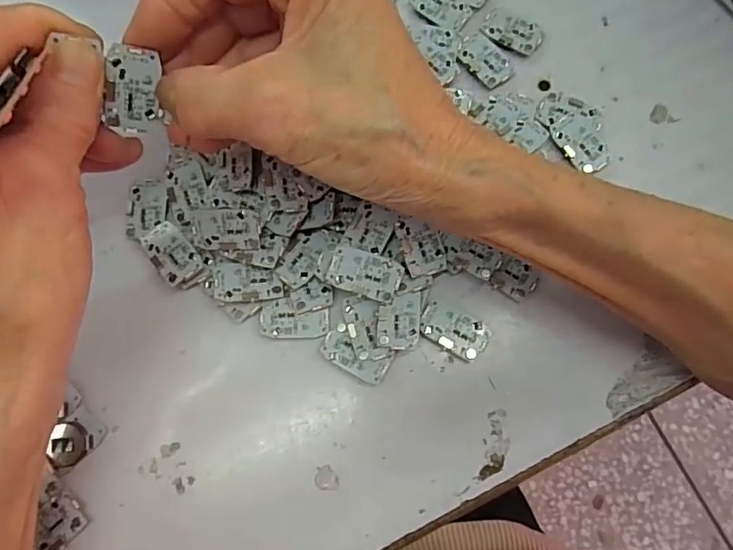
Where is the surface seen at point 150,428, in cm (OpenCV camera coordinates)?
(-9.2, 6.5, 22.8)

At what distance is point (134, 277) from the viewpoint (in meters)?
0.241

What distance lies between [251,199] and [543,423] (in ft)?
0.516

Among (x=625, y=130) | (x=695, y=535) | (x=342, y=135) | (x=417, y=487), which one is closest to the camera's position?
(x=342, y=135)

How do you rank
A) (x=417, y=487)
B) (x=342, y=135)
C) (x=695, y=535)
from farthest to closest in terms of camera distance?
(x=695, y=535) → (x=417, y=487) → (x=342, y=135)

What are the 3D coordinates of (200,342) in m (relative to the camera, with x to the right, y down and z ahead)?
(-0.073, 0.030, 0.236)

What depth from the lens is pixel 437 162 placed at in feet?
0.546

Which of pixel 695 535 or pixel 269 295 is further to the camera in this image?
pixel 695 535

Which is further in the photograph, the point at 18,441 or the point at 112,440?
the point at 112,440

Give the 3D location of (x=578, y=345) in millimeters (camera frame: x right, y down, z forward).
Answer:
(92, 31, 233)

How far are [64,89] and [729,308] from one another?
0.230 m

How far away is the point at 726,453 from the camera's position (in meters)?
1.003

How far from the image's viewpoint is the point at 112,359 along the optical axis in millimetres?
233

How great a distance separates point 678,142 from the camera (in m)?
0.257

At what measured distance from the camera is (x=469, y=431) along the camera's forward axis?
228mm

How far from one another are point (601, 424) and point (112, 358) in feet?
0.694

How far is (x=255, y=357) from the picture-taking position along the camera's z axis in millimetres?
235

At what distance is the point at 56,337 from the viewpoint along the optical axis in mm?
158

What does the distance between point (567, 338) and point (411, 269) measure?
0.246 feet

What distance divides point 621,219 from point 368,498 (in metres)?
0.146

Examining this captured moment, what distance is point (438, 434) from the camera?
0.229 metres

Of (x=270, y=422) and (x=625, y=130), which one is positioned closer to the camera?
(x=270, y=422)

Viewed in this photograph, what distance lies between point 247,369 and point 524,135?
16.3 centimetres
